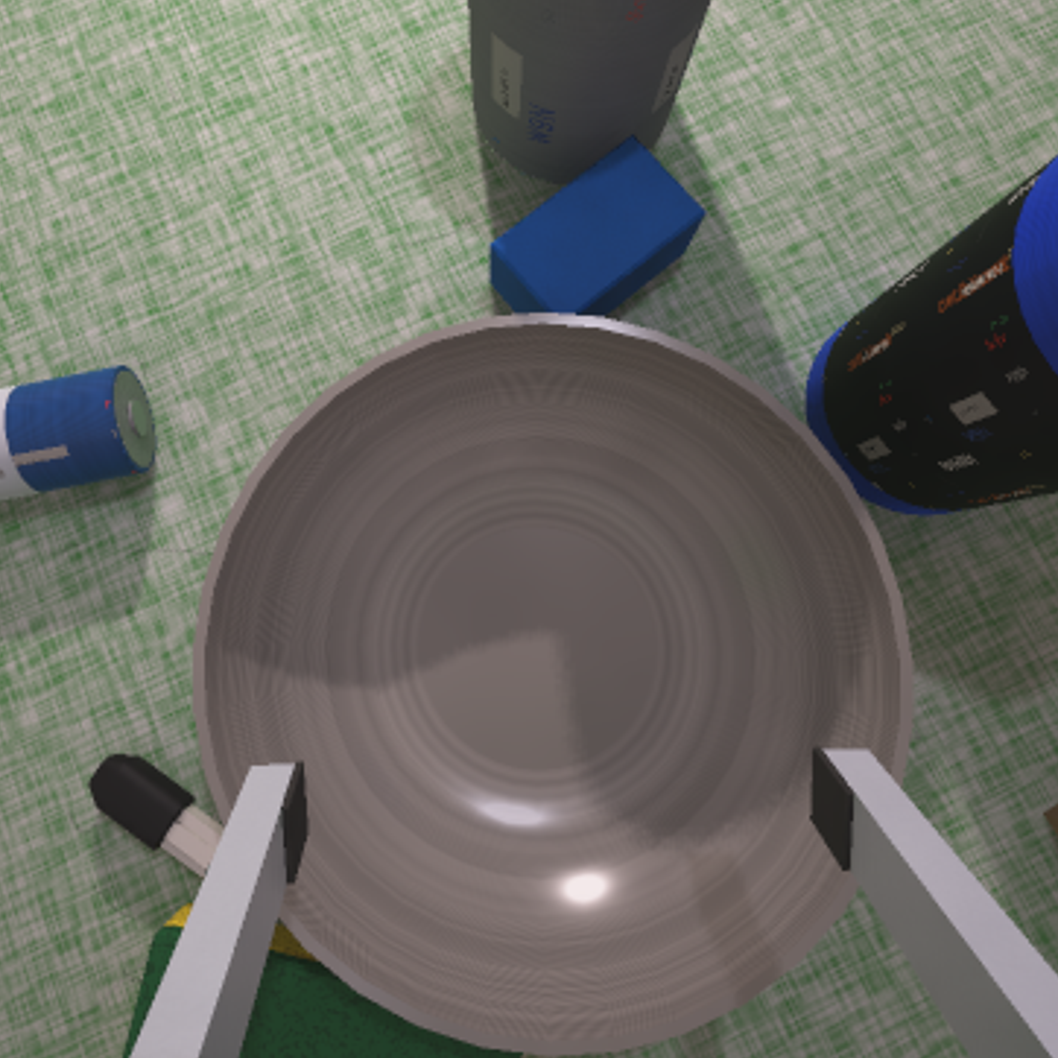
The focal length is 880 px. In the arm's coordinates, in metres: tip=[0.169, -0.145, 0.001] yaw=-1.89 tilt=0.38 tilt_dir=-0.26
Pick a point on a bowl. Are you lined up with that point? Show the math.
Bowl: at (553, 679)
Going straight down, the gripper lands at: (532, 718)
Error right in the picture ~ 0.007 m
Error up in the picture ~ 0.011 m
Picture right, in the arm's axes = (cos(yaw), sin(yaw)) = (cos(-1.89), sin(-1.89)) = (-0.314, -0.949)
Picture up, in the arm's axes = (-sin(yaw), cos(yaw)) = (0.949, -0.314)
Move = error right * picture right + error up * picture up = 0.007 * (-0.314, -0.949) + 0.011 * (0.949, -0.314) = (0.008, -0.010) m
Target = tip + move = (0.169, -0.145) + (0.008, -0.010) = (0.177, -0.155) m
Length of the move = sqrt(0.008**2 + (-0.010)**2) = 0.013 m
Lined up (within 0.02 m)? 0.013 < 0.02, so yes
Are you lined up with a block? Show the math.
Block: at (597, 238)
Going straight down, the gripper lands at: (532, 718)
Error right in the picture ~ 0.024 m
Error up in the picture ~ 0.135 m
Picture right, in the arm's axes = (cos(yaw), sin(yaw)) = (cos(-1.89), sin(-1.89)) = (-0.314, -0.949)
Picture up, in the arm's axes = (-sin(yaw), cos(yaw)) = (0.949, -0.314)
Move = error right * picture right + error up * picture up = 0.024 * (-0.314, -0.949) + 0.135 * (0.949, -0.314) = (0.121, -0.065) m
Target = tip + move = (0.169, -0.145) + (0.121, -0.065) = (0.290, -0.210) m
Length of the move = sqrt(0.121**2 + (-0.065)**2) = 0.137 m
Lined up (within 0.02 m)? 0.137 >= 0.02, so no
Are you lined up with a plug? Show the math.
Plug: at (156, 811)
Going straight down, the gripper lands at: (532, 718)
Error right in the picture ~ -0.106 m
Error up in the picture ~ -0.021 m
Picture right, in the arm's axes = (cos(yaw), sin(yaw)) = (cos(-1.89), sin(-1.89)) = (-0.314, -0.949)
Picture up, in the arm's axes = (-sin(yaw), cos(yaw)) = (0.949, -0.314)
Move = error right * picture right + error up * picture up = -0.106 * (-0.314, -0.949) + (-0.021) * (0.949, -0.314) = (0.013, 0.107) m
Target = tip + move = (0.169, -0.145) + (0.013, 0.107) = (0.182, -0.038) m
Length of the move = sqrt(0.013**2 + 0.107**2) = 0.108 m
Lined up (within 0.02 m)? 0.108 >= 0.02, so no
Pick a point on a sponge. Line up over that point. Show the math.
Sponge: at (340, 1053)
Going straight down, the gripper lands at: (532, 718)
Error right in the picture ~ -0.052 m
Error up in the picture ~ -0.077 m
Picture right, in the arm's axes = (cos(yaw), sin(yaw)) = (cos(-1.89), sin(-1.89)) = (-0.314, -0.949)
Picture up, in the arm's axes = (-sin(yaw), cos(yaw)) = (0.949, -0.314)
Move = error right * picture right + error up * picture up = -0.052 * (-0.314, -0.949) + (-0.077) * (0.949, -0.314) = (-0.057, 0.074) m
Target = tip + move = (0.169, -0.145) + (-0.057, 0.074) = (0.112, -0.071) m
Length of the move = sqrt((-0.057)**2 + 0.074**2) = 0.093 m
Lined up already (within 0.02 m)? 0.093 >= 0.02, so no
